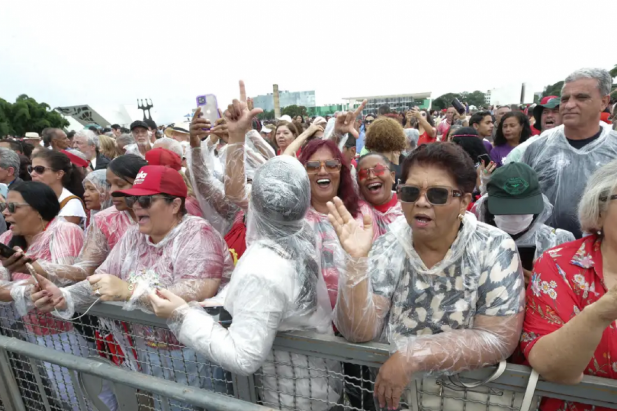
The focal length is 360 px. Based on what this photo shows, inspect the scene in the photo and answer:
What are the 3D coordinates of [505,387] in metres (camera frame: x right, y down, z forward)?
(0.76, 0.70, 1.40)

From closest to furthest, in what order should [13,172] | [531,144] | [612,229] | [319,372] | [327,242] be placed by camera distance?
[612,229] < [319,372] < [327,242] < [531,144] < [13,172]

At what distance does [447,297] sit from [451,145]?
2.18 feet

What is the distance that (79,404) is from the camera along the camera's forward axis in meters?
2.05

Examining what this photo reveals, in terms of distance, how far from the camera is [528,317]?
1.48 meters

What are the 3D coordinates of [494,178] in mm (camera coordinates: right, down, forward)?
(1039, -153, 2031)

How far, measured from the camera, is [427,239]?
158cm

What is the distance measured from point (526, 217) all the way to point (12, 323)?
11.4ft

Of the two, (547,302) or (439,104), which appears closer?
(547,302)

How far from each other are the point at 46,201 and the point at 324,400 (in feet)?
7.99

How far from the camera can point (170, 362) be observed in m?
2.04

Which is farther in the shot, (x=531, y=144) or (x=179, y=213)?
(x=531, y=144)

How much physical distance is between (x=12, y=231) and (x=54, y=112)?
47.5m

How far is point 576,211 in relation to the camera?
8.32ft

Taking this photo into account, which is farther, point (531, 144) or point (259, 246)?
point (531, 144)

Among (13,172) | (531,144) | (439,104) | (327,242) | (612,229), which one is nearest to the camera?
(612,229)

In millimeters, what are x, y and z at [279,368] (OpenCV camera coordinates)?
(-137, 781, 1750)

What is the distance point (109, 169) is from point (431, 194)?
8.25 ft

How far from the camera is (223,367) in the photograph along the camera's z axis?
1500mm

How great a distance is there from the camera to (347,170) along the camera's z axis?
8.64 ft

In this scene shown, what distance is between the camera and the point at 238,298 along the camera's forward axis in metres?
1.52

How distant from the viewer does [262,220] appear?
1.67 meters

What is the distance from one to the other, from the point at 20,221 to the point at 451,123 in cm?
1008
